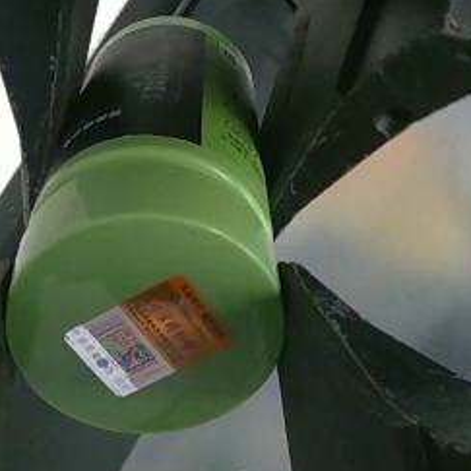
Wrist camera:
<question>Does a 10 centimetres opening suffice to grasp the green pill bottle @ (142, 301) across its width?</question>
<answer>yes</answer>
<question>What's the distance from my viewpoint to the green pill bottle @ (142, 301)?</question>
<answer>Somewhere near 133 millimetres.</answer>
